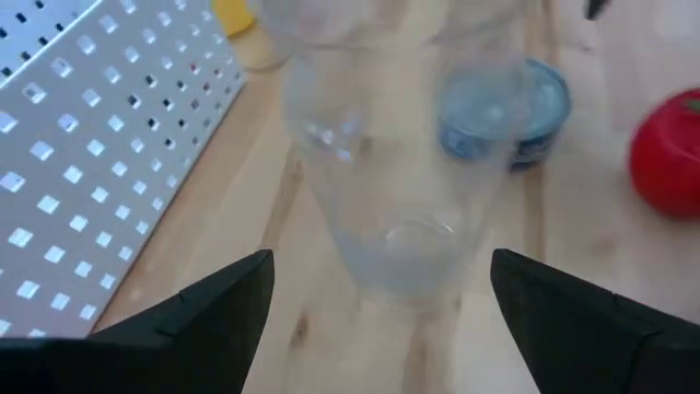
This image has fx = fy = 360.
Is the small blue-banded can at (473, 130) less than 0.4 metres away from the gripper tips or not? Yep.
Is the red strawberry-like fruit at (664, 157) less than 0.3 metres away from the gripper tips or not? Yep.
